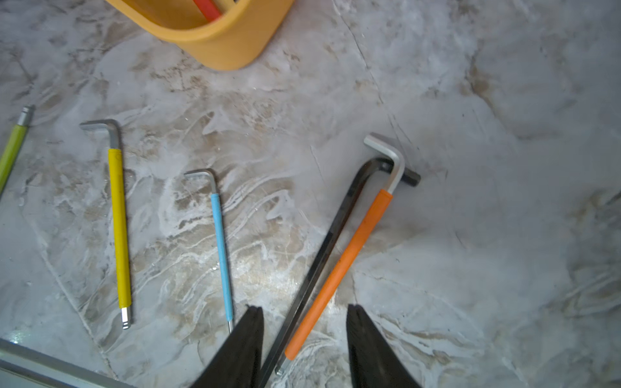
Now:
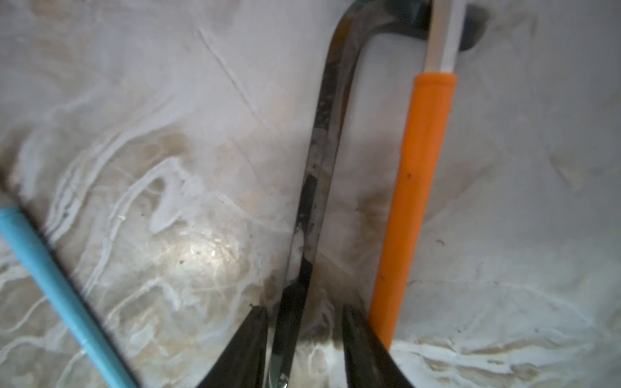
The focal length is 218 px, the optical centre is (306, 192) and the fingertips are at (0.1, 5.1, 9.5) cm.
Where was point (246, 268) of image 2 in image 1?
[301, 247]
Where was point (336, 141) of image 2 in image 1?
[352, 203]
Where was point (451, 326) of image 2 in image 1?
[399, 311]
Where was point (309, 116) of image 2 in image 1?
[346, 188]
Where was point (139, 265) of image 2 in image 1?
[255, 232]
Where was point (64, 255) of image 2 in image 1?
[226, 219]
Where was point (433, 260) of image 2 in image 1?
[392, 269]
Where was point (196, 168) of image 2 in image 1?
[293, 196]
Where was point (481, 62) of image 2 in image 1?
[423, 182]
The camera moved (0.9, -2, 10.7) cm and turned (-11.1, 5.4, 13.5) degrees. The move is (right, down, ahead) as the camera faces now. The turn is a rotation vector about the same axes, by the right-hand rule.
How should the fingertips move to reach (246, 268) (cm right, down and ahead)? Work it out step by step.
Match in image 1: (301, 247)
Lens distortion: small
Corrected for the turn = (301, 247) rotated by (11.1, -5.4, -13.5) degrees = (289, 206)
Disparity in y = 206 - 268 = -62 px
Pixels from centre = 206 - 192 = 14 px
Depth = (focal length * move down - pixels from centre * move ahead) / disparity = (218 * (-2) - 14 * 10.7) / (-62) = (-436 - 149.8) / (-62) = -585.8 / (-62) = 9.4 cm
Right of the camera ~ -2.6 cm
Down from the camera ~ 3.1 cm
From the fingertips = (right, down, depth) - fingertips = (-2.6, 3.1, 9.4) - (0.1, 5.1, 9.5) = (-2.7, -2.0, -0.1) cm
Between the fingers? no
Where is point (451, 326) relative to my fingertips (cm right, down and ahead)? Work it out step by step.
Match in image 1: (399, 311)
Lens distortion: small
Corrected for the turn = (399, 311) rotated by (11.1, -5.4, -13.5) degrees = (388, 239)
Disparity in y = 239 - 326 = -87 px
Pixels from centre = 239 - 192 = 47 px
Depth = (focal length * move down - pixels from centre * move ahead) / disparity = (218 * (-2) - 47 * 10.7) / (-87) = (-436 - 502.9) / (-87) = -938.9 / (-87) = 10.8 cm
Right of the camera ~ 7.2 cm
Down from the camera ~ 6.2 cm
From the fingertips = (right, down, depth) - fingertips = (7.2, 6.2, 10.8) - (0.1, 5.1, 9.5) = (7.1, 1.1, 1.3) cm
Between the fingers? no
